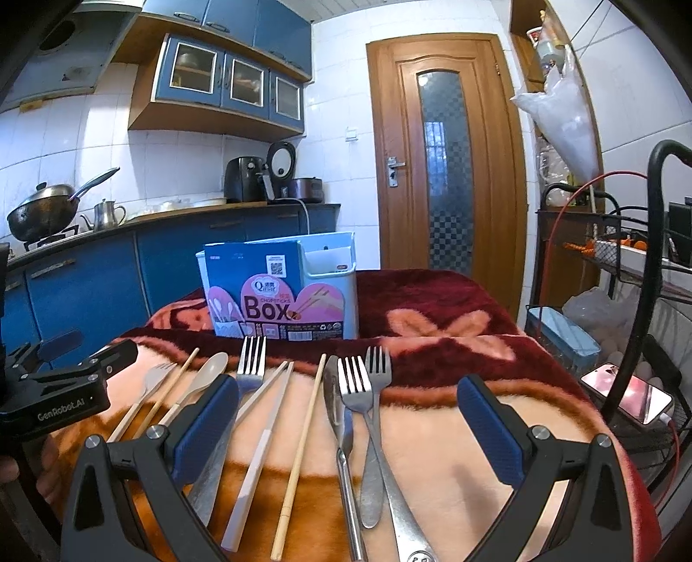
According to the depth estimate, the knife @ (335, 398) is 19.2 centimeters from the camera.
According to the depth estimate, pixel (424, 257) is 147.8 centimeters from the camera.
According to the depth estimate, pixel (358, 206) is 157.1 centimeters from the camera.
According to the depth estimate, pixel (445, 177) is 128.0 centimeters from the camera.
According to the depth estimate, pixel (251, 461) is 13.3 centimeters from the camera.
